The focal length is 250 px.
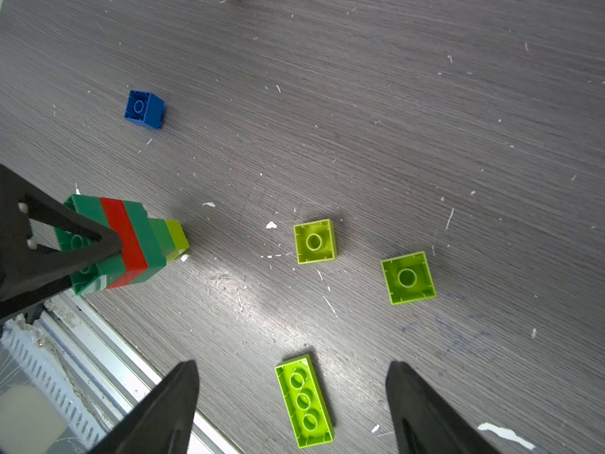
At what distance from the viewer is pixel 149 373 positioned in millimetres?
280

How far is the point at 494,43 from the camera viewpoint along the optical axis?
0.205m

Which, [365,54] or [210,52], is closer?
[365,54]

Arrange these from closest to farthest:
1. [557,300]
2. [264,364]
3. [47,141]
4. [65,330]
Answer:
[557,300] < [264,364] < [65,330] < [47,141]

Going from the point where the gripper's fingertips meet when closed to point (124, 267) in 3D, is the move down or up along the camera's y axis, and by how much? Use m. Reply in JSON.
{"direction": "up", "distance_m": 0.022}

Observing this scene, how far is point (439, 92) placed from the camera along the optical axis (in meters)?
0.214

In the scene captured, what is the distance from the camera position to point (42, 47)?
1.235 feet

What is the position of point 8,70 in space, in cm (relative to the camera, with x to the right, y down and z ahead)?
(-47.1, -23.3, 39.8)

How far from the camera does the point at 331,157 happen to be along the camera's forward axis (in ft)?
0.776

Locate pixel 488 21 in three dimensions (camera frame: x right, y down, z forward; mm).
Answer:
(149, -152, 207)

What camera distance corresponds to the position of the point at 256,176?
257mm

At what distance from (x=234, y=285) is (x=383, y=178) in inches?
6.79

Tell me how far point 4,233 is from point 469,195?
0.943ft

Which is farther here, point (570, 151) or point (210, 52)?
point (210, 52)

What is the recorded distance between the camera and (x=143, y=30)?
31.6 centimetres

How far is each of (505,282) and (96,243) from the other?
294 millimetres

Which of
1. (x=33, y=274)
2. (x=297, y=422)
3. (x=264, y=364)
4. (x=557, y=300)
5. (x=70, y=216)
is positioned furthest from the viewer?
(x=264, y=364)

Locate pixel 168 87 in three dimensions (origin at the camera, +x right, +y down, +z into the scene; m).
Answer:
(-0.159, -0.153, 0.299)

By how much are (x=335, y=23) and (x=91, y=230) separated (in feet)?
0.866

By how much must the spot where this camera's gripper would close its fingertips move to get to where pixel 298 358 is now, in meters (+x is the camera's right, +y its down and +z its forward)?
(-0.002, 0.056, 0.127)

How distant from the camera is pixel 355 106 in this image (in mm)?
233

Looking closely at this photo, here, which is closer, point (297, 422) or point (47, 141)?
point (297, 422)

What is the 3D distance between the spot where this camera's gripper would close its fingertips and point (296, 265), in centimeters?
14.6

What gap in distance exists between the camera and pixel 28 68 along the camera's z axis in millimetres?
383

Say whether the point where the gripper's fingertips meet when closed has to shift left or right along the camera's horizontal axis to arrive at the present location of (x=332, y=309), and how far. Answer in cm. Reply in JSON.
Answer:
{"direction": "right", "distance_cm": 2.7}

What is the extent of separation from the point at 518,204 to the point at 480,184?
0.029 meters

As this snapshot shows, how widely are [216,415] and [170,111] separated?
0.314 meters
